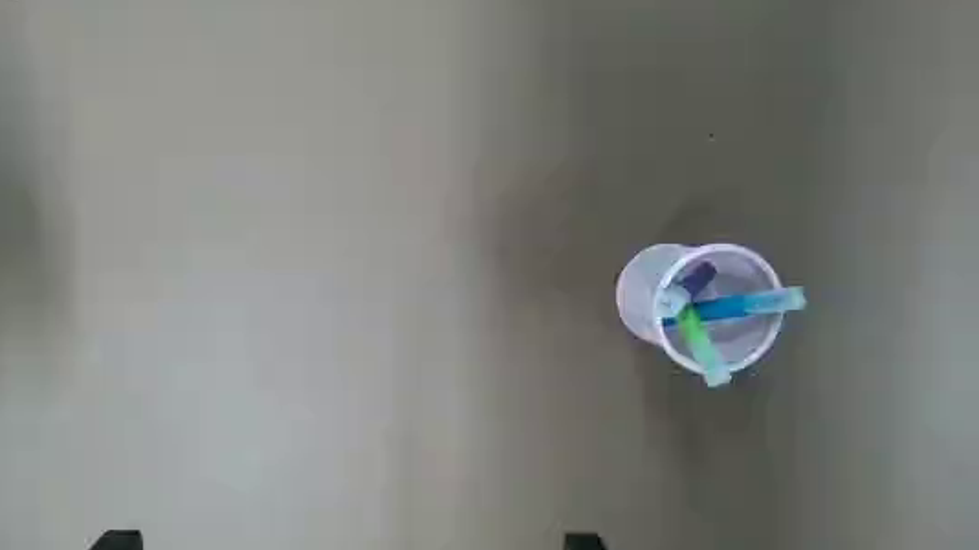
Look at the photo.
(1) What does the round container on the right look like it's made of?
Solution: It looks like it's made of pale, thin plastic.
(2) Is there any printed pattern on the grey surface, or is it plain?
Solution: Plain, with soft shadows
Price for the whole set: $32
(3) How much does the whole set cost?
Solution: $32
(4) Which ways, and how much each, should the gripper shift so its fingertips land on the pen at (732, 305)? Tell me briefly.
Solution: Head 239 millimeters to the right, 12 millimeters up and 351 millimeters forward.
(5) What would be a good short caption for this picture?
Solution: Colourful pens in a cup
